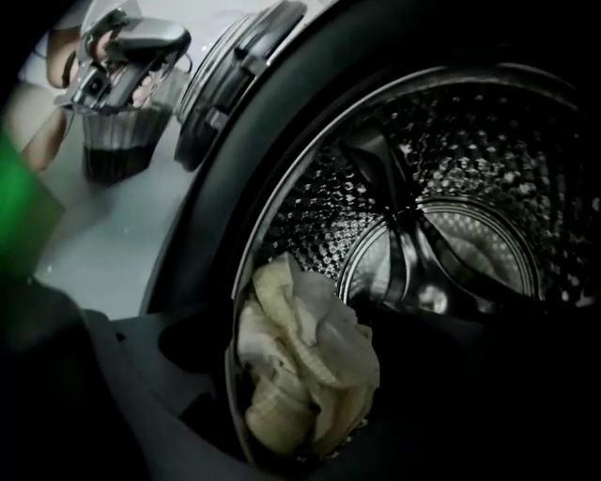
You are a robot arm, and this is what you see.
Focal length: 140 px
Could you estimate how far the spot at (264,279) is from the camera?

Roughly 17.9 cm.

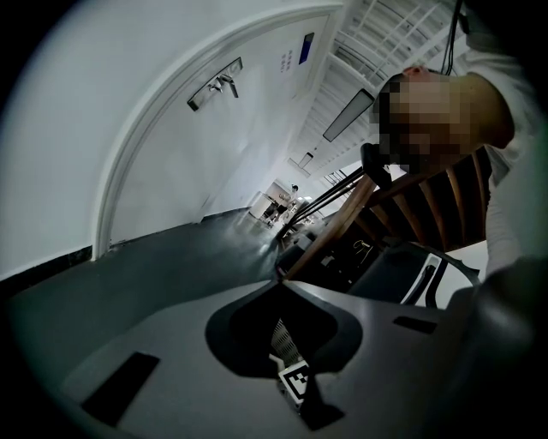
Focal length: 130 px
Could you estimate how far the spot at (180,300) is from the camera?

Roughly 52.8 cm.

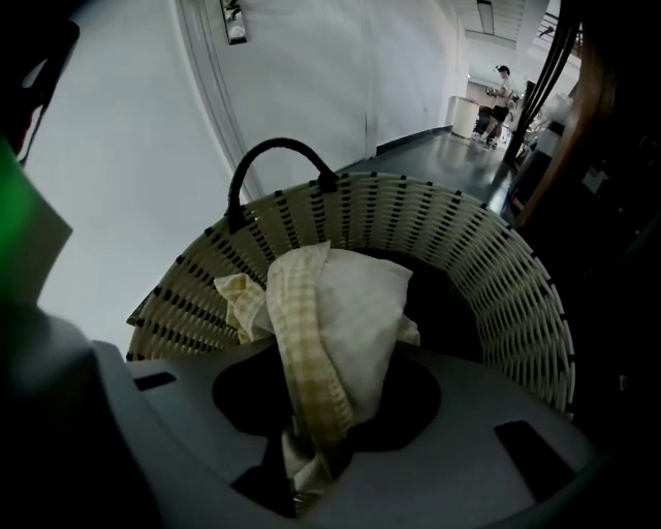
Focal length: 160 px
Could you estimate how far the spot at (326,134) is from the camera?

Roughly 78.2 cm.

